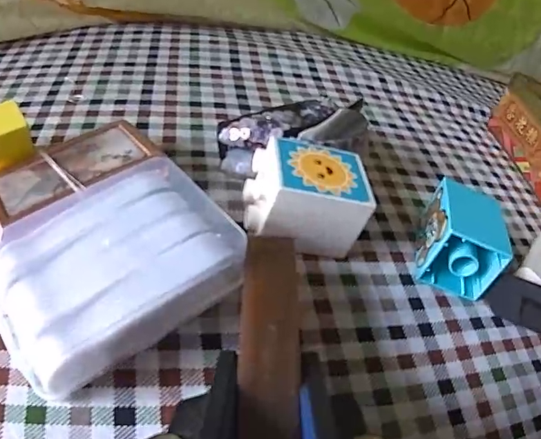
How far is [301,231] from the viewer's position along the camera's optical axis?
15.7 cm

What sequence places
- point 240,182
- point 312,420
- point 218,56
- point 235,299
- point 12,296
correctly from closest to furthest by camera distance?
point 312,420 < point 12,296 < point 235,299 < point 240,182 < point 218,56

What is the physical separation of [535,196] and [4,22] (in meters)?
0.394

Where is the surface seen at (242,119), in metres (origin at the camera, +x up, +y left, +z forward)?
(0.043, 0.012, 0.179)

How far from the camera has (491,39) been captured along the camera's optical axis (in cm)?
34.0

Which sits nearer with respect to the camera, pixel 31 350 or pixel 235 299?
pixel 31 350

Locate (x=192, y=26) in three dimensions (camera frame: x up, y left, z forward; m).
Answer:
(0.151, 0.060, 0.302)

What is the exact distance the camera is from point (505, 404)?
13.4 cm

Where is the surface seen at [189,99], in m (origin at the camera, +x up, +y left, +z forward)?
(0.069, 0.046, 0.233)

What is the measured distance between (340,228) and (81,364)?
10.1cm

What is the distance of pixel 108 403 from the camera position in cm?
10.9

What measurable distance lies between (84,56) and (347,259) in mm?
216

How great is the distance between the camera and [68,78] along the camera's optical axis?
0.228m

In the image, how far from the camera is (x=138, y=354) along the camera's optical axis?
0.123m

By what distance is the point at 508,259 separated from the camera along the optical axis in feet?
0.497

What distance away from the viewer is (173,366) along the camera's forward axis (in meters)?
0.123

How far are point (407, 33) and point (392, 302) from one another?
276 millimetres

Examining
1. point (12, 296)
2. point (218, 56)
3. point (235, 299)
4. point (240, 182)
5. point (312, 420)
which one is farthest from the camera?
point (218, 56)

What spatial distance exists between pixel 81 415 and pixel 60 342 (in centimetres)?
2.4

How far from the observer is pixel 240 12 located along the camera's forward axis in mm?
308

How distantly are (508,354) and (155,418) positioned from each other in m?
0.142

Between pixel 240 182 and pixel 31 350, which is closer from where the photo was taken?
pixel 31 350
